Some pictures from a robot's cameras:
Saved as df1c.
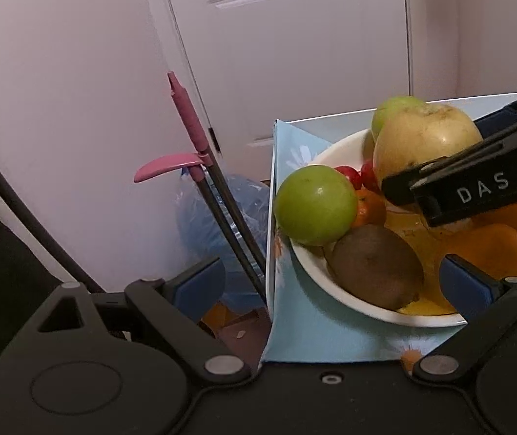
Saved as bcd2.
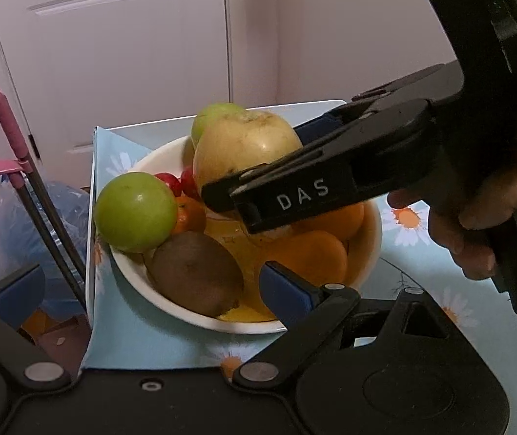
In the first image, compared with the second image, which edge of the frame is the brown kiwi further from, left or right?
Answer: Left.
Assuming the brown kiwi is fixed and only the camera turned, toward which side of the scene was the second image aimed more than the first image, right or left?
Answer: Right.
